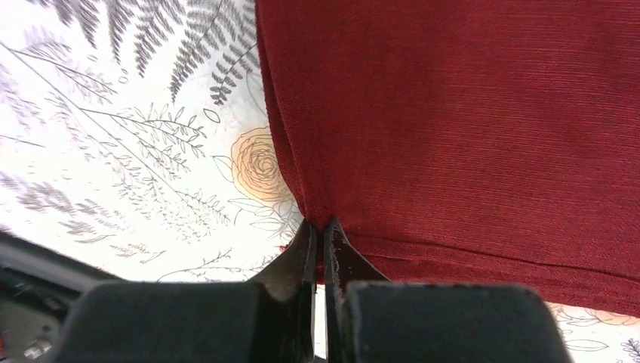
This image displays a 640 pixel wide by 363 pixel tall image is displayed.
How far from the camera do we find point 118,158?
174 mm

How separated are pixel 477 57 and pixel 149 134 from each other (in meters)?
0.155

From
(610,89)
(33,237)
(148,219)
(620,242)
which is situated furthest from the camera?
(33,237)

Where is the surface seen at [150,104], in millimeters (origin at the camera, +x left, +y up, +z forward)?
(84, 39, 158)

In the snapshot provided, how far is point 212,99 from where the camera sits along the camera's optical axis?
0.498 feet

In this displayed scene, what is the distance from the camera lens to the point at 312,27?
0.130m

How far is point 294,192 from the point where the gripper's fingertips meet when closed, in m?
0.023

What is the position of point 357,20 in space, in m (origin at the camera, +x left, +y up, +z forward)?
(-0.013, 0.064, 0.127)

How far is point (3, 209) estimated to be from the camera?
0.669 ft

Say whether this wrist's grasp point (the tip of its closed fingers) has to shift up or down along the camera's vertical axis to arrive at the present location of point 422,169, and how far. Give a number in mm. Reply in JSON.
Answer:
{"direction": "up", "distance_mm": 25}

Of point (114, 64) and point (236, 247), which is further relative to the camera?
point (236, 247)

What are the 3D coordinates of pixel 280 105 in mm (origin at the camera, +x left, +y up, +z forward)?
(19, 35, 142)

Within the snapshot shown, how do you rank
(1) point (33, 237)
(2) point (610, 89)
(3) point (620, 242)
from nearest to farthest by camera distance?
(2) point (610, 89), (3) point (620, 242), (1) point (33, 237)

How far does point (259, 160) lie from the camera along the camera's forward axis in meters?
0.161

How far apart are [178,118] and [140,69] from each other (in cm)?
2.7

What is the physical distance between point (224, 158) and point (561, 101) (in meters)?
0.149

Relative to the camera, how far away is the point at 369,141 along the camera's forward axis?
0.147m

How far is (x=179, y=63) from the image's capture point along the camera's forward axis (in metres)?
0.147

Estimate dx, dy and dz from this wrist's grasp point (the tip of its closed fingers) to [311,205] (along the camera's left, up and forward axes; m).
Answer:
(0.005, 0.009, 0.003)

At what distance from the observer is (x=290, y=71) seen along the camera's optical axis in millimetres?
137

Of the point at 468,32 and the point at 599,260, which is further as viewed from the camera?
the point at 599,260

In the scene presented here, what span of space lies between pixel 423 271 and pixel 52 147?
211mm

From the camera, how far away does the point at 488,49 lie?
0.123m

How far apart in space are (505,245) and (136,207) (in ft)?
0.647

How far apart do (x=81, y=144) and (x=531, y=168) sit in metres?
0.224

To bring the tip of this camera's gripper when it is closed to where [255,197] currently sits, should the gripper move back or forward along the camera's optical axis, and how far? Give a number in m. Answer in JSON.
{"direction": "forward", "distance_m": 0.020}

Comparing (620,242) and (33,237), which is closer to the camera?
(620,242)
